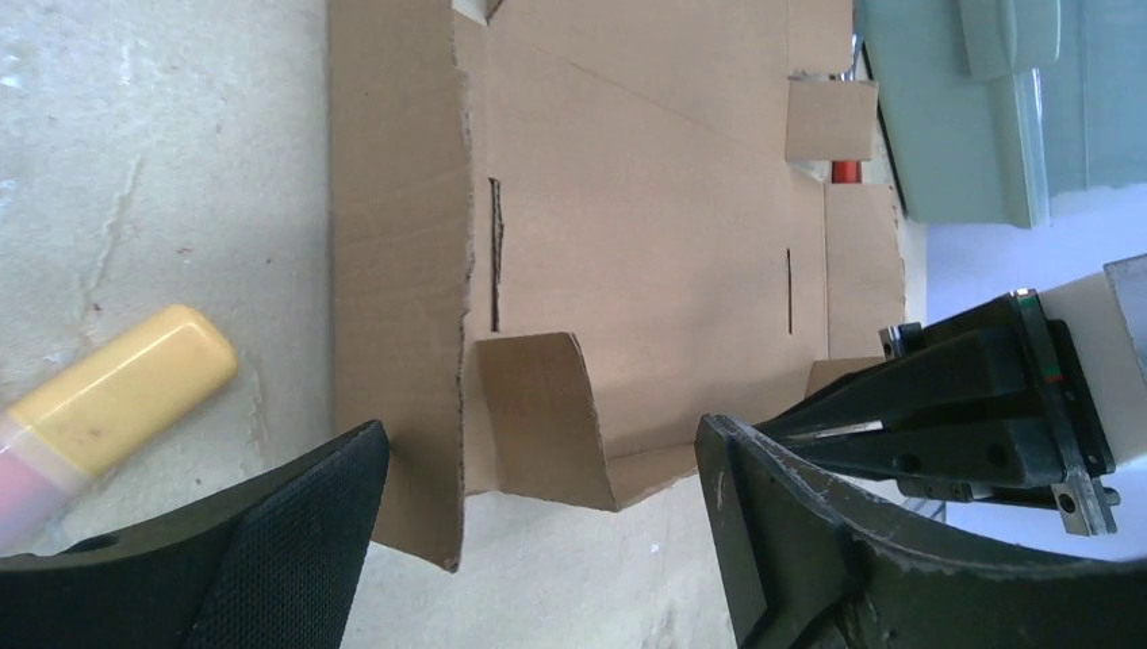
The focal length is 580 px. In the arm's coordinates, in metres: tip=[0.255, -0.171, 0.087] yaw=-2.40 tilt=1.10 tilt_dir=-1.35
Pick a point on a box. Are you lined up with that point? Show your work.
Box: at (591, 244)
Going straight down, the gripper lands at: (399, 404)
Gap right in the picture ≈ 0.094 m
Gap up in the picture ≈ 0.070 m
Picture right, in the arm's axes = (cos(yaw), sin(yaw)) = (cos(-2.40), sin(-2.40)) = (-0.737, -0.675)
Picture up, in the arm's axes = (-sin(yaw), cos(yaw)) = (0.675, -0.737)
Move = gap right × picture right + gap up × picture up = 0.094 × (-0.737, -0.675) + 0.070 × (0.675, -0.737) = (-0.022, -0.115) m
Goal = tip + move = (0.255, -0.171) + (-0.022, -0.115) = (0.233, -0.286) m
Distance to move = √((-0.022)² + (-0.115)²) = 0.117 m
Lined up (within 0.02 m)? 0.117 ≥ 0.02, so no
